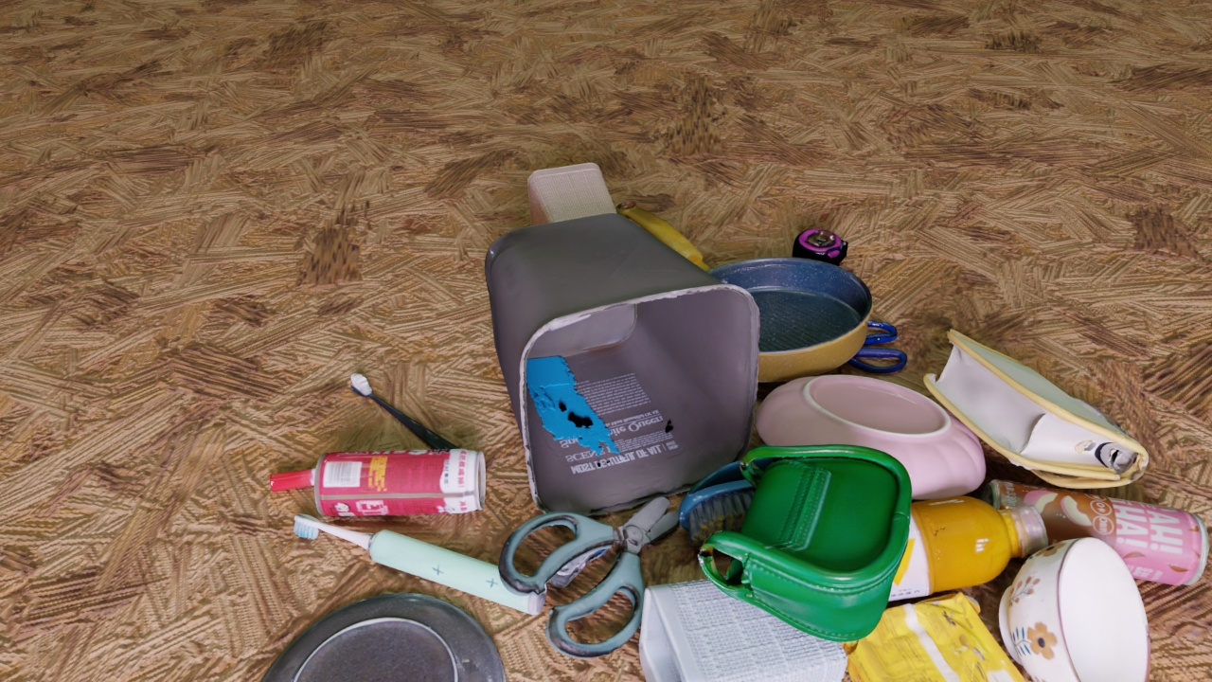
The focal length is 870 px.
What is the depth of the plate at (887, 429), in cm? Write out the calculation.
Edges: (766, 396), (985, 477)
Physical span parallel to the image plane ≈ 19.8 cm
Span in the image = √((985 - 766)² + (477 - 396)²) = 233 px
Distance from the camera = focal length · physical span / span in the image = 870 · 19.8 / 233 = 73.9 cm
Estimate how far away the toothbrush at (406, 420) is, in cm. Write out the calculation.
Edges: (350, 376), (448, 450)
Physical span parallel to the image plane ≈ 11.5 cm
Span in the image = √((448 - 350)² + (450 - 376)²) = 123 px
Distance from the camera = focal length · physical span / span in the image = 870 · 11.5 / 123 = 81.3 cm
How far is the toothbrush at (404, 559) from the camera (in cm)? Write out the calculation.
Edges: (295, 516), (544, 601)
Physical span parallel to the image plane ≈ 20.6 cm
Span in the image = √((544 - 295)² + (601 - 516)²) = 263 px
Distance from the camera = focal length · physical span / span in the image = 870 · 20.6 / 263 = 68.1 cm
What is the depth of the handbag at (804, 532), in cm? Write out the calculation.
Edges: (700, 547), (906, 545)
Physical span parallel to the image plane ≈ 13.4 cm
Span in the image = √((906 - 700)² + (547 - 545)²) = 206 px
Distance from the camera = focal length · physical span / span in the image = 870 · 13.4 / 206 = 56.6 cm
